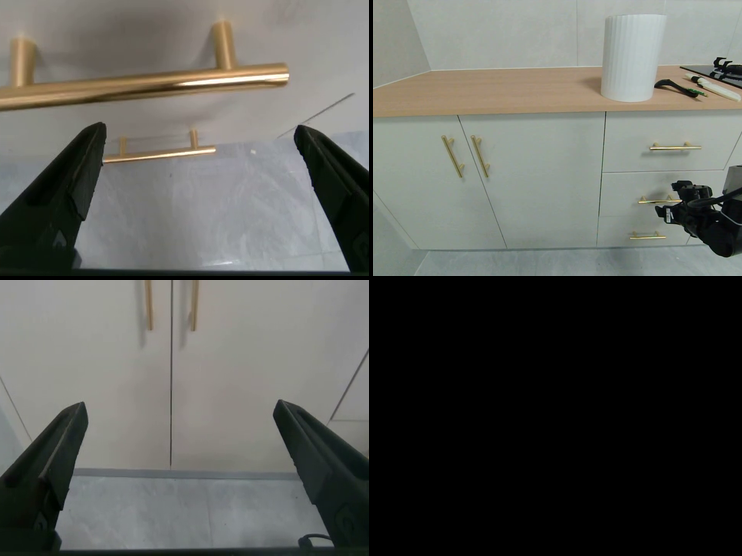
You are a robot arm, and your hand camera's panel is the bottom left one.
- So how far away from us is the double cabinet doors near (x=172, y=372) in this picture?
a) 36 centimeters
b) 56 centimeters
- b
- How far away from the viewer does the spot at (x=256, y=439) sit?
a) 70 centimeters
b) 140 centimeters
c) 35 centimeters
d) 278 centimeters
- a
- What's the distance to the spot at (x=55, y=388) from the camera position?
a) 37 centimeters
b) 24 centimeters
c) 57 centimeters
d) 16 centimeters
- c
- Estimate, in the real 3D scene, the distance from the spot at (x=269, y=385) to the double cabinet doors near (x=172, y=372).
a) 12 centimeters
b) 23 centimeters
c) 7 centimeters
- b
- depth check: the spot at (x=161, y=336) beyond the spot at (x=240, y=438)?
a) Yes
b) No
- b
